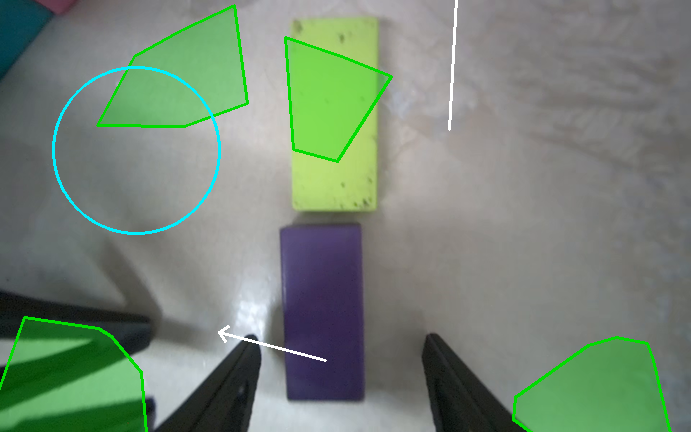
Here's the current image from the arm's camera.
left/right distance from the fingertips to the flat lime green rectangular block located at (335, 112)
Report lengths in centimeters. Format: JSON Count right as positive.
{"right_cm": -0.3}
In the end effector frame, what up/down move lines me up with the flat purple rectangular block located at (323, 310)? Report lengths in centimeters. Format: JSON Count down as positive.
{"down_cm": -2.0}
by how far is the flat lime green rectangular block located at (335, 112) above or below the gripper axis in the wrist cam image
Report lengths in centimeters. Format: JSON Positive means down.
{"down_cm": -8.0}
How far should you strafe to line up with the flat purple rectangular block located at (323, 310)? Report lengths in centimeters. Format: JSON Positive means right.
{"right_cm": -0.7}
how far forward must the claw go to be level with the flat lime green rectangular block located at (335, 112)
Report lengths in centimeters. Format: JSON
{"estimate_cm": 2.6}
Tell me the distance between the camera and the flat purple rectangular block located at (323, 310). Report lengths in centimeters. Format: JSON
{"estimate_cm": 8.8}
